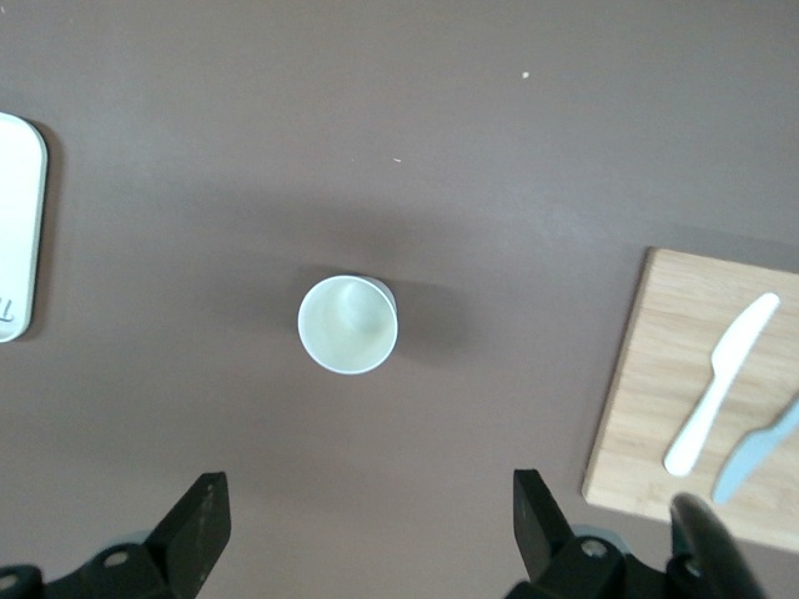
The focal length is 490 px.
am i left of the cutting board at pixel (692,296)
(yes/no)

yes

What's the remaining forward stroke to the cutting board at pixel (692,296)?

24.1 cm

Gripper-frame vertical error to the cutting board at pixel (692,296)?

3.6 cm up

